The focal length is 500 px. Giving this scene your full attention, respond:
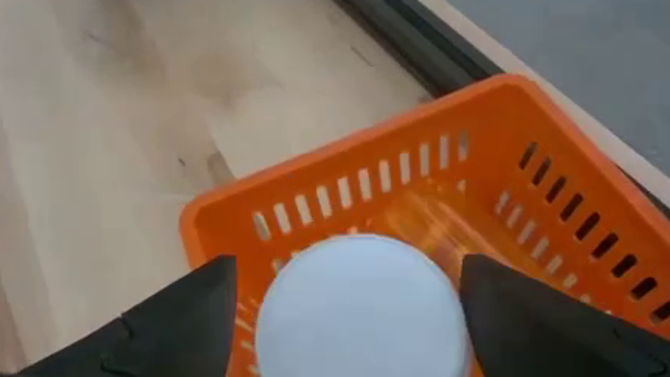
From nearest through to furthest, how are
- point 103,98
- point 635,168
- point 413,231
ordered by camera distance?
point 413,231 → point 635,168 → point 103,98

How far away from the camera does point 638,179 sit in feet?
0.635

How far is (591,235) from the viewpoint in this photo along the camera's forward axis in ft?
0.503

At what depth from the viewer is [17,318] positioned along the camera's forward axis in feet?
0.616

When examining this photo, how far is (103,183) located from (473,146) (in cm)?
15.9

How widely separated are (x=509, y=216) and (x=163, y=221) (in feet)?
0.442

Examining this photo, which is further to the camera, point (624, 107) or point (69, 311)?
point (624, 107)

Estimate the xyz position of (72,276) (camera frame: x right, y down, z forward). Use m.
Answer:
(-0.106, 0.036, 0.196)

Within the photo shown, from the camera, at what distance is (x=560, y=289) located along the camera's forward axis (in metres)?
0.171

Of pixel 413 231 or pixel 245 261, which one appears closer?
pixel 245 261

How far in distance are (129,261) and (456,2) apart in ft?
4.986

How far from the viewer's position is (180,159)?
8.81 inches

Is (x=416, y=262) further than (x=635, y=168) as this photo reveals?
No

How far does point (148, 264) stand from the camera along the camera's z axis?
196mm

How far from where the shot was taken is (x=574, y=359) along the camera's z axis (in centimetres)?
7.1

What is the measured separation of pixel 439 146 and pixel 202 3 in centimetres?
18.7

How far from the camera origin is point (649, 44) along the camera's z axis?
1.376 m

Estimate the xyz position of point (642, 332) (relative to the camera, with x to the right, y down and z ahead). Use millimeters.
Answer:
(43, 20, 74)

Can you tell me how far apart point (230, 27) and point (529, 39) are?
4.390ft

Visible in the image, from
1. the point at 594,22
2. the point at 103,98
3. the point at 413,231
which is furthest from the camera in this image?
the point at 594,22

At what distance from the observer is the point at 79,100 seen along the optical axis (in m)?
0.250

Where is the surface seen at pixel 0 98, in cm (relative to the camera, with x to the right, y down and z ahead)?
(-17.8, -4.8, 25.6)

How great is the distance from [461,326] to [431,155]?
7.0cm
